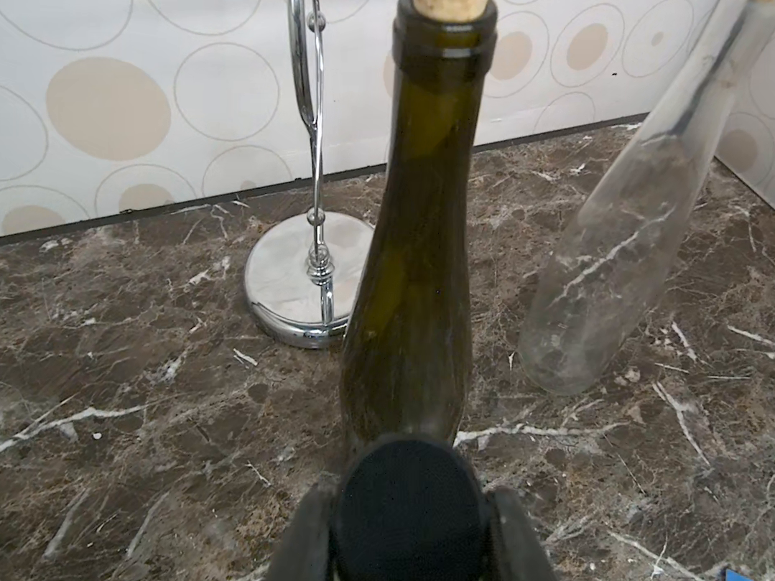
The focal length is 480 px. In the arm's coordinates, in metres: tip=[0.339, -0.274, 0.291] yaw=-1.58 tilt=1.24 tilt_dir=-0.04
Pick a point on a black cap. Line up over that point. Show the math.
Black cap: at (411, 507)
Spot straight below the gripper: (404, 516)
Error right in the picture ~ -0.001 m
Error up in the picture ~ -0.003 m
Picture right, in the arm's axes = (cos(yaw), sin(yaw)) = (cos(-1.58), sin(-1.58)) = (-0.009, -1.000)
Picture up, in the arm's axes = (-sin(yaw), cos(yaw)) = (1.000, -0.009)
Move = error right * picture right + error up * picture up = -0.001 * (-0.009, -1.000) + (-0.003) * (1.000, -0.009) = (-0.003, 0.001) m
Goal = tip + move = (0.339, -0.274) + (-0.003, 0.001) = (0.336, -0.273) m
Distance to move = sqrt((-0.003)**2 + 0.001**2) = 0.003 m
Already lined up (within 0.02 m)? 0.003 < 0.02, so yes
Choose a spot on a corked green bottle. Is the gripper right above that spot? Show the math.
Corked green bottle: at (406, 348)
Spot straight below the gripper: (404, 516)
Error right in the picture ~ 0.008 m
Error up in the picture ~ 0.086 m
Picture right, in the arm's axes = (cos(yaw), sin(yaw)) = (cos(-1.58), sin(-1.58)) = (-0.009, -1.000)
Picture up, in the arm's axes = (-sin(yaw), cos(yaw)) = (1.000, -0.009)
Move = error right * picture right + error up * picture up = 0.008 * (-0.009, -1.000) + 0.086 * (1.000, -0.009) = (0.086, -0.009) m
Goal = tip + move = (0.339, -0.274) + (0.086, -0.009) = (0.425, -0.283) m
Distance to move = sqrt(0.086**2 + (-0.009)**2) = 0.086 m
Lined up (within 0.02 m)? 0.086 >= 0.02, so no
